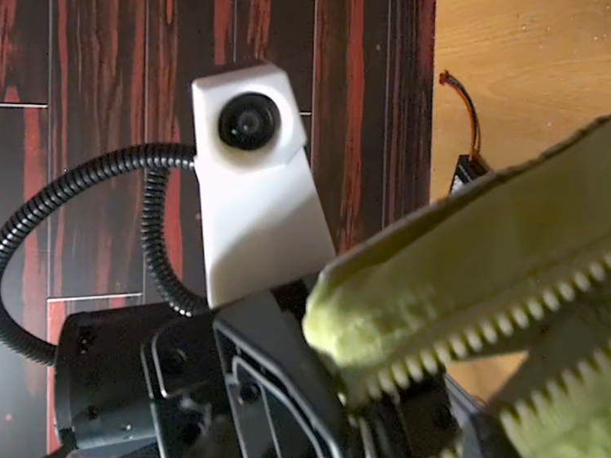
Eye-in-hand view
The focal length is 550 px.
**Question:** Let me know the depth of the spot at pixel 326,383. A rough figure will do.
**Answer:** 6 in

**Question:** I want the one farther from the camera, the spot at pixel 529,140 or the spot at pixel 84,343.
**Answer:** the spot at pixel 529,140

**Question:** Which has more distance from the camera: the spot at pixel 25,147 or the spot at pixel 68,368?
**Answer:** the spot at pixel 25,147

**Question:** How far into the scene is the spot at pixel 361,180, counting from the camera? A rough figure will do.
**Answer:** 32 in

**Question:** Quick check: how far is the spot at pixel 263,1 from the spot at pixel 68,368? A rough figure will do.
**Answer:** 23 in

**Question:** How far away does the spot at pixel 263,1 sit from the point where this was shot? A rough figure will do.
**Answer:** 29 in

